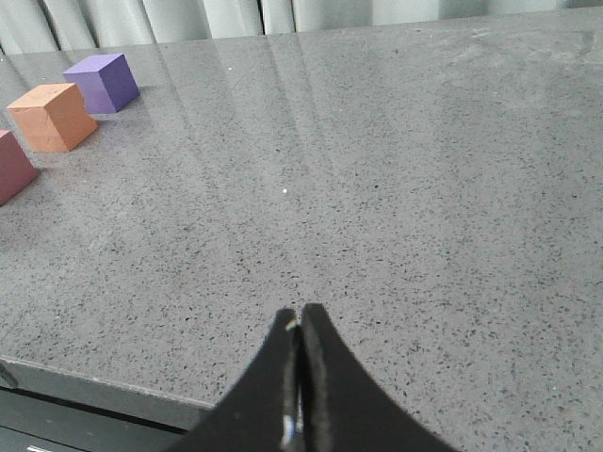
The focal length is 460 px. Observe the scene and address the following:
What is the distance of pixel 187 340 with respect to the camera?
310 mm

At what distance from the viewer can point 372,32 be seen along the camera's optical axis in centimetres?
69.9

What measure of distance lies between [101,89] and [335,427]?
64.9 centimetres

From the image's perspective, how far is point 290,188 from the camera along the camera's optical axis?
42.4 cm

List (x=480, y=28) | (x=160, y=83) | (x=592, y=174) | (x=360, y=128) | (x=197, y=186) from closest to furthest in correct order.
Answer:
1. (x=592, y=174)
2. (x=197, y=186)
3. (x=360, y=128)
4. (x=480, y=28)
5. (x=160, y=83)

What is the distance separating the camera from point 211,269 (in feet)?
1.179

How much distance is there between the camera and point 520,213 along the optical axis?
0.346 m

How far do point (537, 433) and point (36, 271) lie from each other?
1.258ft

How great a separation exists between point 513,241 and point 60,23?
936 mm

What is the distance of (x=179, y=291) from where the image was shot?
348 millimetres

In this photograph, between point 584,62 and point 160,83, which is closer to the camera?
point 584,62

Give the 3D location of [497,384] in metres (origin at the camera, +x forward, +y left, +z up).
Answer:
(0.249, -0.106, -0.090)

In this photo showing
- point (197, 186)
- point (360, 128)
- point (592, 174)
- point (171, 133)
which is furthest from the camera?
point (171, 133)

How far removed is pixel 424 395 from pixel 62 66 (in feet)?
2.823

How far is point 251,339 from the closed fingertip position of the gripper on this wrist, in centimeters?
19.4

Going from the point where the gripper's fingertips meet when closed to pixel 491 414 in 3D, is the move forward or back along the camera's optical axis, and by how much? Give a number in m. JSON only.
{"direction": "forward", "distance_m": 0.121}

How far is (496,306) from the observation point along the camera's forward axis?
0.941 feet

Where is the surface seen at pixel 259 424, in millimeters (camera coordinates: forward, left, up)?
(67, 6, -30)

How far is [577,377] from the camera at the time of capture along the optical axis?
24.4 cm

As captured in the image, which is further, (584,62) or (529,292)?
(584,62)

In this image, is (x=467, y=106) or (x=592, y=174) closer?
(x=592, y=174)

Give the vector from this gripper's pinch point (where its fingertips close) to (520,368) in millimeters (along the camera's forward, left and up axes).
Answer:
(137, -117, -51)

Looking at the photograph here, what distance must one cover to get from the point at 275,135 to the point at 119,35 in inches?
22.15

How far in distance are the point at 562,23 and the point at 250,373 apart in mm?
682

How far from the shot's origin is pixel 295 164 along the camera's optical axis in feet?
1.492

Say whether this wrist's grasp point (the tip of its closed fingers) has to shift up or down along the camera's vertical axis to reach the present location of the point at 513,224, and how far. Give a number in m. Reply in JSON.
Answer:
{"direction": "up", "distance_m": 0.025}

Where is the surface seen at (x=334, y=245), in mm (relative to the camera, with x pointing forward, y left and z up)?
(355, -27, -23)
